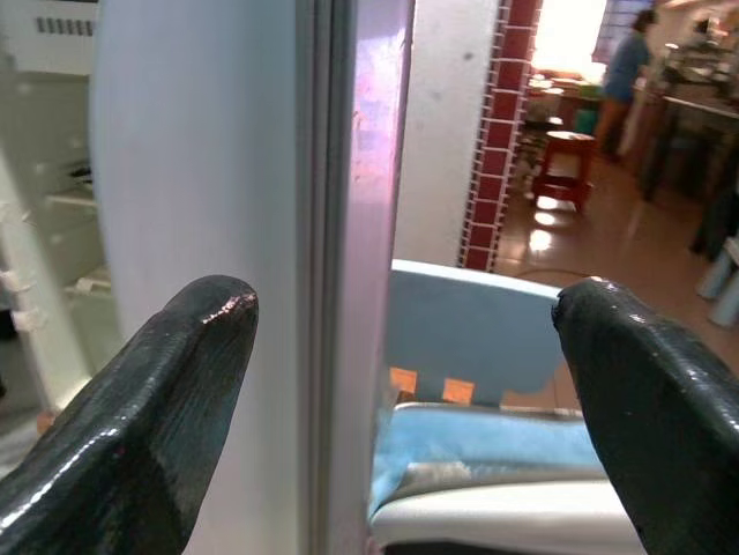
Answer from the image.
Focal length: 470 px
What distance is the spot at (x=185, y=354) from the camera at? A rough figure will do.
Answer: Roughly 3 in from the viewpoint.
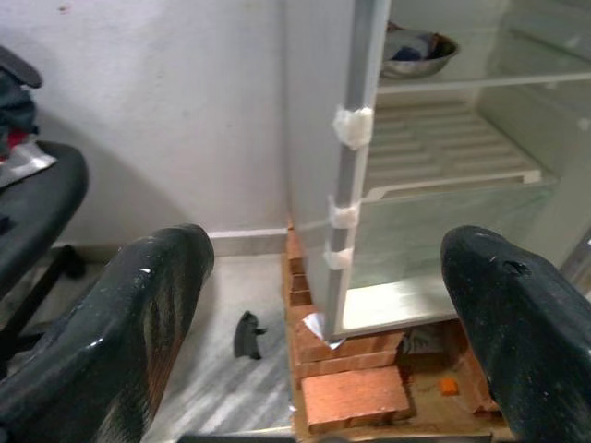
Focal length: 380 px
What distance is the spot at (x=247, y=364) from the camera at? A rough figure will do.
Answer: Roughly 34 in from the viewpoint.
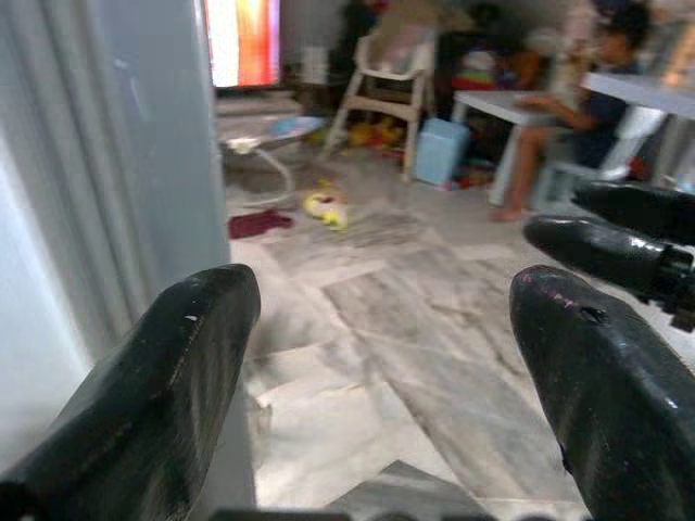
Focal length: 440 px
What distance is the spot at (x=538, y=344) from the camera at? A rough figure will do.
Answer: Roughly 3 in from the viewpoint.
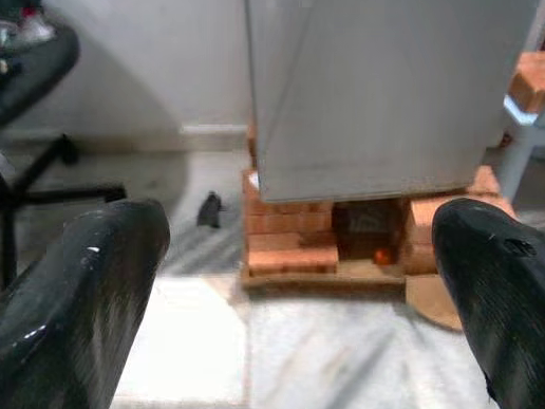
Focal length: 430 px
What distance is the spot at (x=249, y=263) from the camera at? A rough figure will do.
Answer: Roughly 38 in from the viewpoint.
